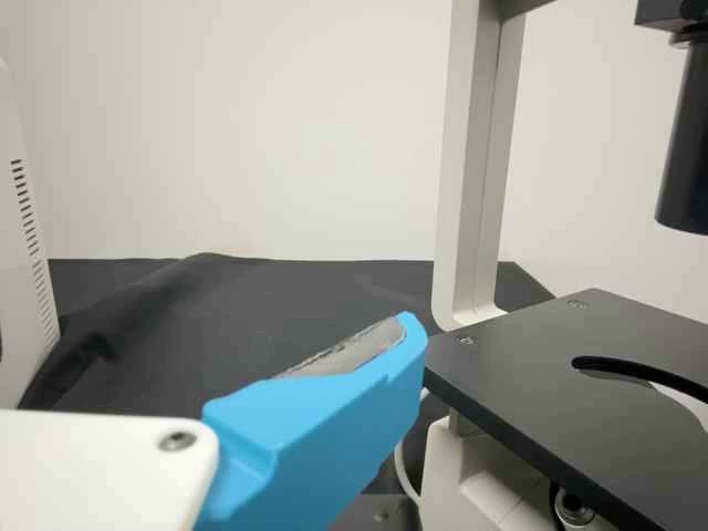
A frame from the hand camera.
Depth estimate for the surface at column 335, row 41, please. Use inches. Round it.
34 in
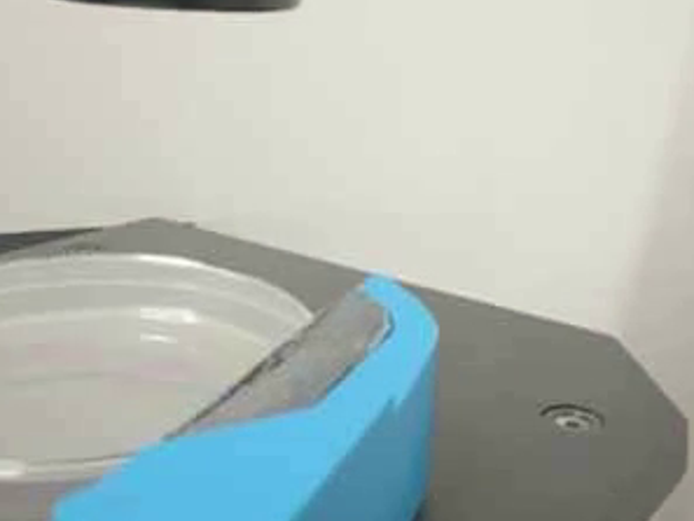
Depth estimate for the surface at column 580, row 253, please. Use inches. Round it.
16 in
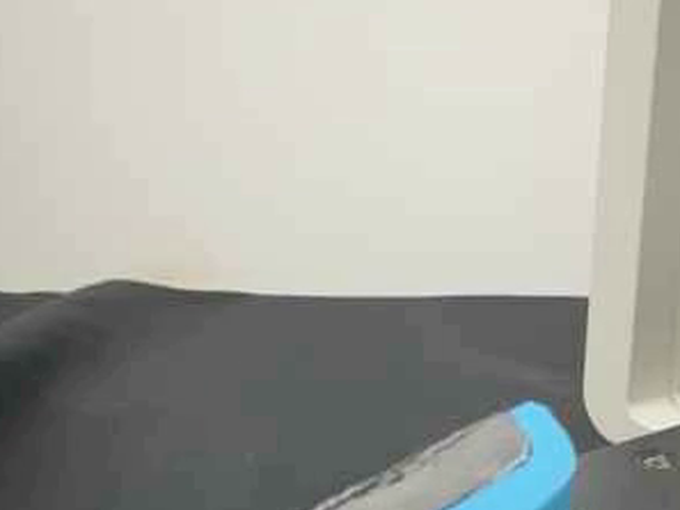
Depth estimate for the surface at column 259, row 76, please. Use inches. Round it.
38 in
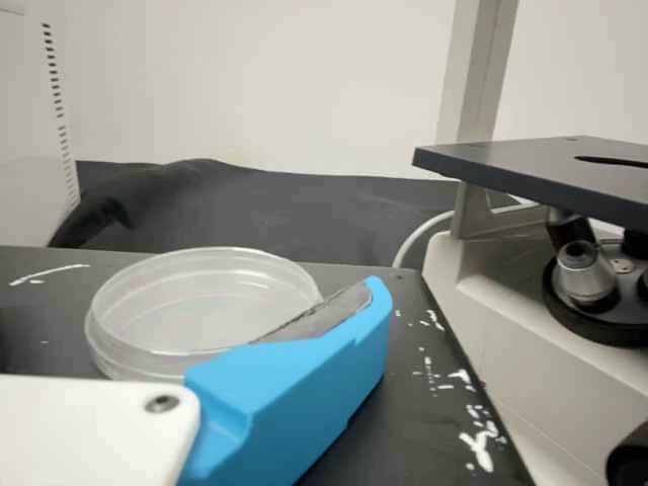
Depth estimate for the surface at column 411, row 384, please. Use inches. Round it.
6 in
